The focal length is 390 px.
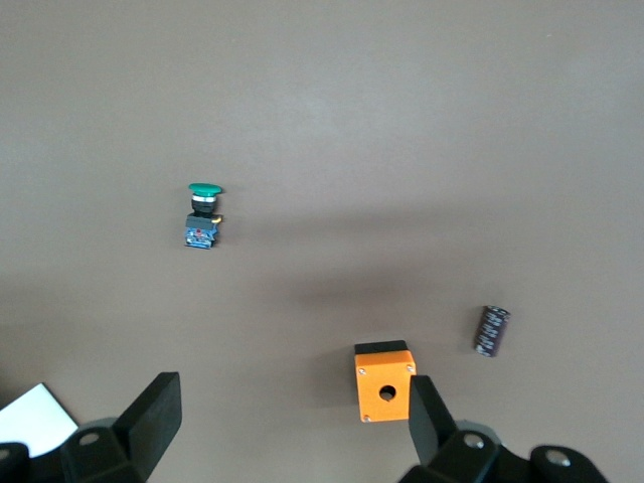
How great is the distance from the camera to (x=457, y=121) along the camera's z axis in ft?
1.553

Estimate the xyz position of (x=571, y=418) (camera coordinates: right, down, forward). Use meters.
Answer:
(0.354, 0.252, 0.554)

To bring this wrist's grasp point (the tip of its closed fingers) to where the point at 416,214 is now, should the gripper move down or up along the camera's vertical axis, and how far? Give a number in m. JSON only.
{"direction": "up", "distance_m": 0.096}

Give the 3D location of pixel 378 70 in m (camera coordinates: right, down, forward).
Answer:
(0.065, -0.206, 0.464)

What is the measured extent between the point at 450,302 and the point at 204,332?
33.9 centimetres

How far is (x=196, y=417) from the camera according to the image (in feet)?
1.870

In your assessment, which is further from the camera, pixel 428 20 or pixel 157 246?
pixel 157 246

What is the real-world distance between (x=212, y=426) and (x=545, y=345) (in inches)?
19.26

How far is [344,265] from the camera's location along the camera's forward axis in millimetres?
515

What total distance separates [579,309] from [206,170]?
525mm

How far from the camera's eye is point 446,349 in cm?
53.7

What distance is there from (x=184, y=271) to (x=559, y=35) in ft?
1.792

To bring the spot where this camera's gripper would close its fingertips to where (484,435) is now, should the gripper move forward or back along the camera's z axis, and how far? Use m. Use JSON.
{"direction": "back", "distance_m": 0.057}

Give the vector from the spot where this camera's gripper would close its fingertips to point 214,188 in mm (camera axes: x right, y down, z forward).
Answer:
(-123, -126, 312)

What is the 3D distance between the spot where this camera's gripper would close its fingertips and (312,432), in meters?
0.461

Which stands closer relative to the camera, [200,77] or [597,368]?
[200,77]

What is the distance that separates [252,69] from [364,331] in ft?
1.200

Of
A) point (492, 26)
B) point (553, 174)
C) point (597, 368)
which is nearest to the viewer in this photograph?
point (492, 26)

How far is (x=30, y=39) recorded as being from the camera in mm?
467

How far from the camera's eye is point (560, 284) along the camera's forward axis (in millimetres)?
513

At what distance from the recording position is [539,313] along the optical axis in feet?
1.714

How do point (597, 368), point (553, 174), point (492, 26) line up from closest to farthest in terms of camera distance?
point (492, 26) → point (553, 174) → point (597, 368)

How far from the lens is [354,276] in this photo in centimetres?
51.8

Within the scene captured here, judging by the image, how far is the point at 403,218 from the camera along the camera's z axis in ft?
1.641

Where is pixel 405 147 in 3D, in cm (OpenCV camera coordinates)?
(9.9, -11.8, 48.2)

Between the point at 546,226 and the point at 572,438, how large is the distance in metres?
0.320
